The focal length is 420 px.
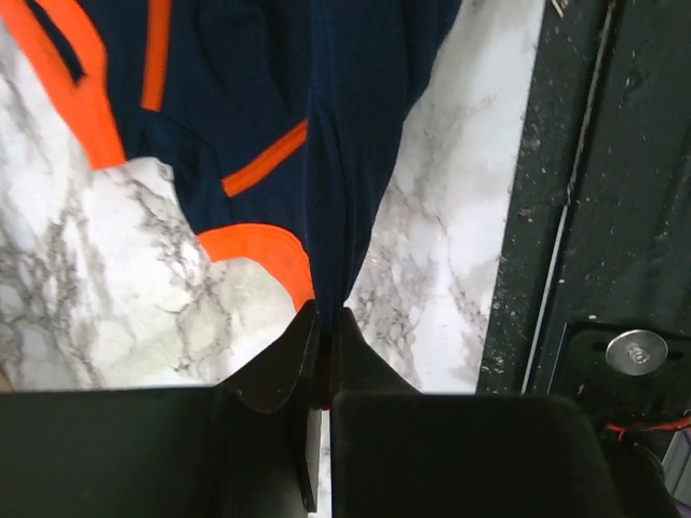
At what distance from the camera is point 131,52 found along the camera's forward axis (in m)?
0.22

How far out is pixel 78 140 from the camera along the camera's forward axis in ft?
0.85

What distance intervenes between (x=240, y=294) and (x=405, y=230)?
0.12 m

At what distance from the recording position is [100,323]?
1.056ft

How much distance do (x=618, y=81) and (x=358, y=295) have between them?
17.2 cm

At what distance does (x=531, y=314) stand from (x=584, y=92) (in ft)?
0.40

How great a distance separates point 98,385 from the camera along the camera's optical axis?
35.3cm

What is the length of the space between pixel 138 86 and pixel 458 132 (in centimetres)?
17.3

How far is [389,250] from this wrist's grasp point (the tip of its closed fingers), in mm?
106

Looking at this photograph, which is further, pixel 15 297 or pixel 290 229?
pixel 15 297

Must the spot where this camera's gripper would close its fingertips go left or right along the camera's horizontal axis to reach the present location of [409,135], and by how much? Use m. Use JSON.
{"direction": "right", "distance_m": 0.038}

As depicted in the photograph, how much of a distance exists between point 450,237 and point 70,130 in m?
0.24

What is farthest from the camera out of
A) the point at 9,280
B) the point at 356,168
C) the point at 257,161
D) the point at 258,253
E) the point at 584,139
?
the point at 9,280

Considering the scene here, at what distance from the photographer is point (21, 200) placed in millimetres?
289

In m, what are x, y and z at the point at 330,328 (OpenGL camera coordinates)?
(-0.005, -0.017, -0.112)

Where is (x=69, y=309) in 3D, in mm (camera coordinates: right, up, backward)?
(-215, -35, -323)

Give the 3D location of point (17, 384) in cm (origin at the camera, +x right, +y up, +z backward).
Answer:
(-29.7, -10.9, -37.6)

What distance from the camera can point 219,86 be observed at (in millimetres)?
223

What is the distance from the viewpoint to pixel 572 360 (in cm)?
24.6

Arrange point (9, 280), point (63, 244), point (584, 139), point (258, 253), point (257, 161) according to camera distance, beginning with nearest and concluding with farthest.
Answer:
point (584, 139) → point (257, 161) → point (258, 253) → point (63, 244) → point (9, 280)

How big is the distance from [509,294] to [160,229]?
222 millimetres

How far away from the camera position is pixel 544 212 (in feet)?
0.73

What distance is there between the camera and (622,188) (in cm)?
20.8

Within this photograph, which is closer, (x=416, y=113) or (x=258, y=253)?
(x=416, y=113)

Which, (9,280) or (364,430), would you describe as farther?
(9,280)

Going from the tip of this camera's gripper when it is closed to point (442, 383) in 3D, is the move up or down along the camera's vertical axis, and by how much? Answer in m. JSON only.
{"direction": "down", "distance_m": 0.060}

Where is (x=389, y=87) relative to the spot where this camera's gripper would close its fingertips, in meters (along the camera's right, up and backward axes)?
(0.020, 0.076, 0.012)
